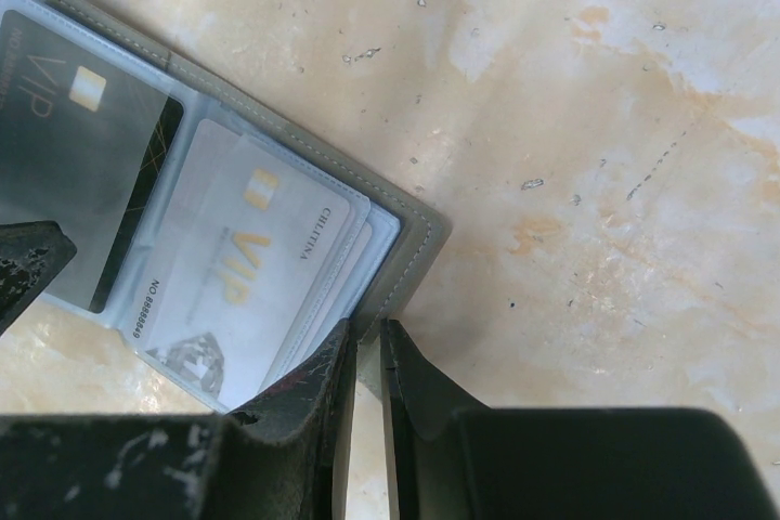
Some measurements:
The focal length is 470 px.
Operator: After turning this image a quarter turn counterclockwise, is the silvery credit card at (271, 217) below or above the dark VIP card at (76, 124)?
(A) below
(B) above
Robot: (B) above
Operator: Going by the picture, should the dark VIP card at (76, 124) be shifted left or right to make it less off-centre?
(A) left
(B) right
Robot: (B) right
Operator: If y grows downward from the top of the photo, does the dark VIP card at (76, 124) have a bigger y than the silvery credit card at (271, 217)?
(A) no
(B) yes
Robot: (A) no
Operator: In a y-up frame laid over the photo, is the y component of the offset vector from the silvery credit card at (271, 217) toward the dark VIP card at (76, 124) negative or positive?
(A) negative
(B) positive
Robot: (B) positive
